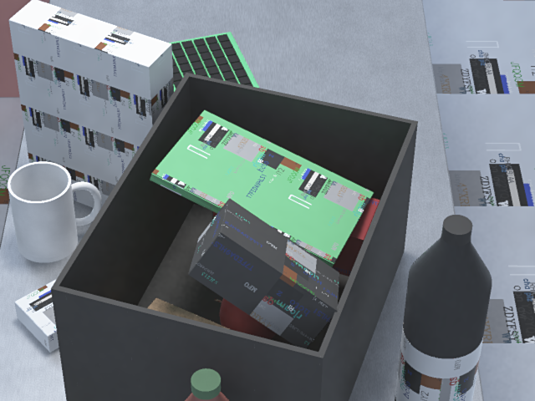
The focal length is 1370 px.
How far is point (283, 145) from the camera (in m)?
1.75
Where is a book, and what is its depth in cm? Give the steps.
Position in the image: (264, 185)
Opposite edges: (176, 144), (352, 230)
Size in pixels = √((352 - 176)² + (230 - 144)²) = 196 px
Physical size ≈ 22.9 cm
Depth = focal length · physical size / size in pixels = 1370 · 22.9 / 196 = 160.1 cm
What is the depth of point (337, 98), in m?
2.05
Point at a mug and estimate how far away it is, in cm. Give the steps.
Position in the image: (48, 219)
Opposite edges: (20, 251), (67, 172)
Size in pixels = √((67 - 20)² + (251 - 172)²) = 92 px
Physical size ≈ 12.3 cm
Depth = focal length · physical size / size in pixels = 1370 · 12.3 / 92 = 183.2 cm
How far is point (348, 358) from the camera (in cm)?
154.6
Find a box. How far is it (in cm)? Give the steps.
Position in the image: (87, 92)
Opposite edges: (13, 51), (148, 132)
Size in pixels = √((148 - 13)² + (132 - 51)²) = 157 px
Physical size ≈ 20.5 cm
Depth = focal length · physical size / size in pixels = 1370 · 20.5 / 157 = 178.9 cm
